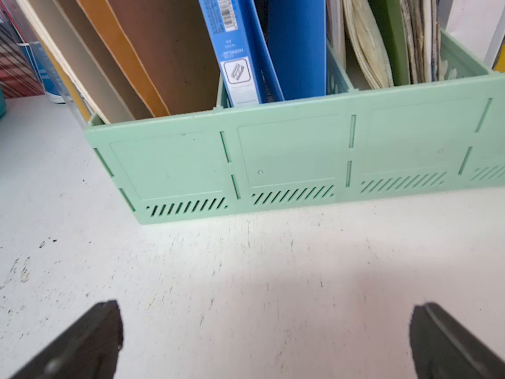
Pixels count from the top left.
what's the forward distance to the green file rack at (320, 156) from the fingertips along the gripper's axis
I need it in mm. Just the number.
116
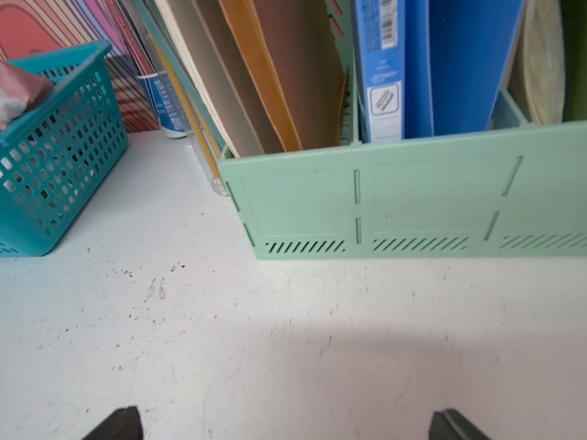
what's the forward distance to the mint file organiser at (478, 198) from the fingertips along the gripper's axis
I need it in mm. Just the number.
108
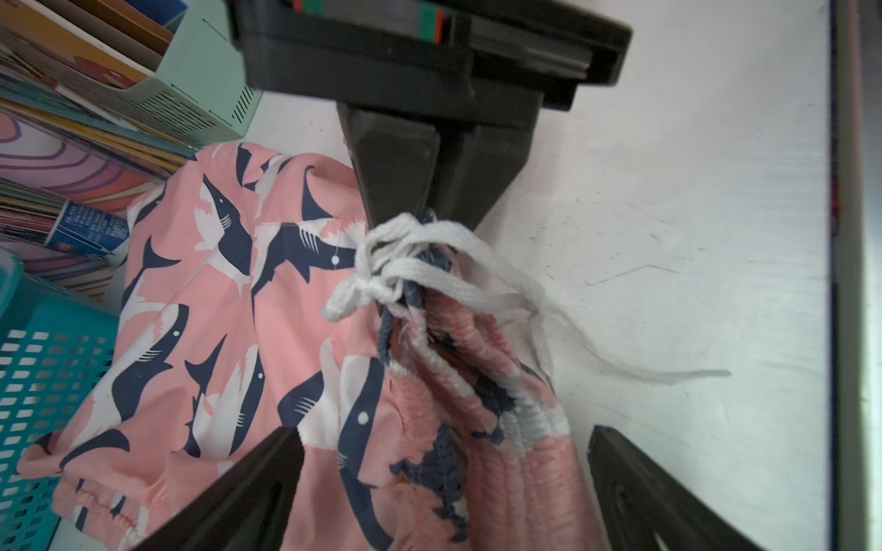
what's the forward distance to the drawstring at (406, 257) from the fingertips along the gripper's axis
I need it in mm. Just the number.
18
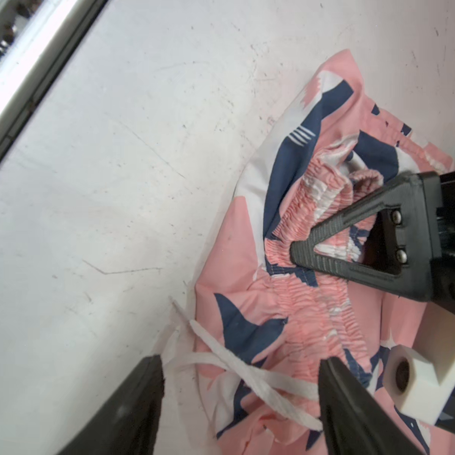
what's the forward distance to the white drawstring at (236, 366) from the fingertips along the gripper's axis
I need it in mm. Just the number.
25
